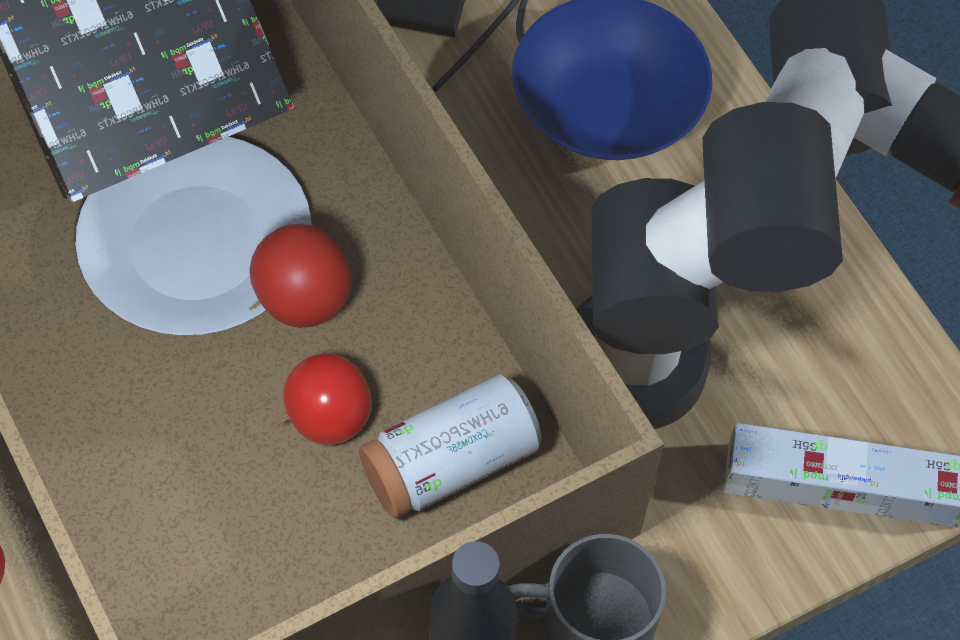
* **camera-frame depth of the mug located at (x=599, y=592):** 140 cm
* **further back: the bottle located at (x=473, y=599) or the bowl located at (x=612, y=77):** The bowl
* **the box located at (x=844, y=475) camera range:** 141 cm
